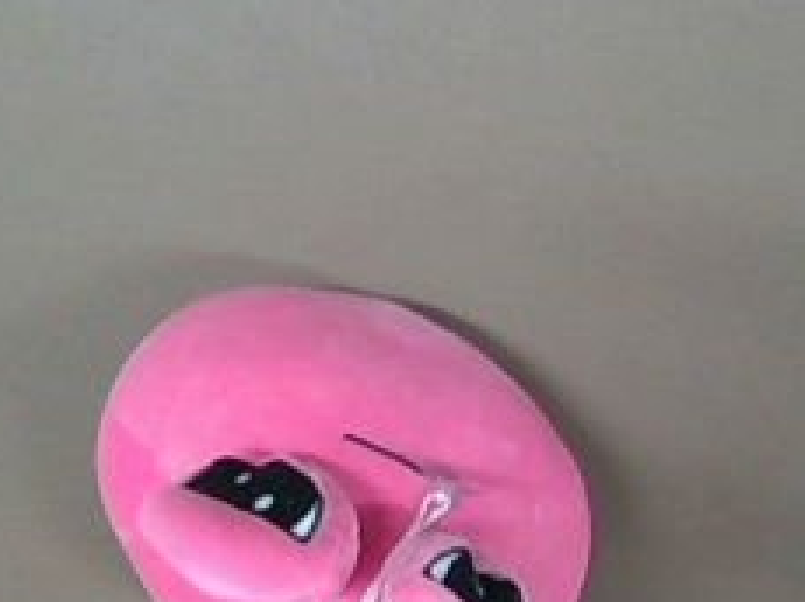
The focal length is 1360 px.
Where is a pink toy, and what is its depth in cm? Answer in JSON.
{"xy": [344, 502], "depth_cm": 41.4}
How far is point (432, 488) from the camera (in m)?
0.443
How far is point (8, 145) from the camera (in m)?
0.548
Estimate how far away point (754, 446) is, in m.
0.562
